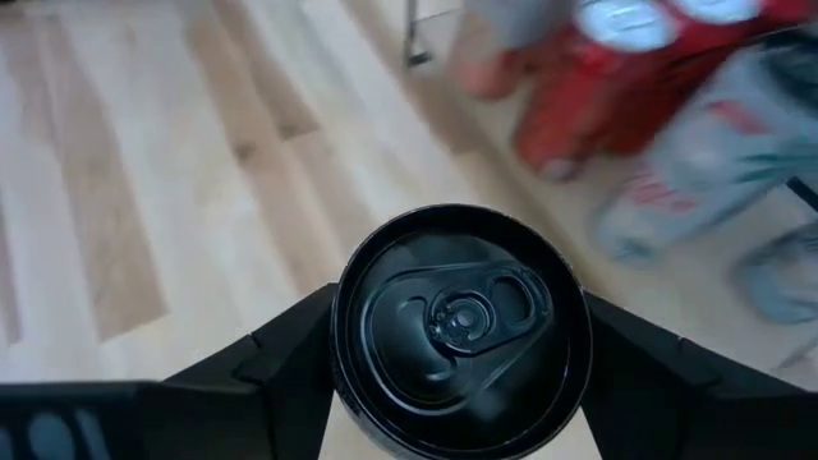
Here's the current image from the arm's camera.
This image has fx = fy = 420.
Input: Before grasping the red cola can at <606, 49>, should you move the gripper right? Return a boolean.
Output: true
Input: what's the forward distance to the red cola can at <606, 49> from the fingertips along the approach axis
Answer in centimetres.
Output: 15.5 cm
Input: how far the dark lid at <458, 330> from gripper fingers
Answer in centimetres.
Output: 1.8 cm
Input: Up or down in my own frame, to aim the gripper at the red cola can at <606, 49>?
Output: up
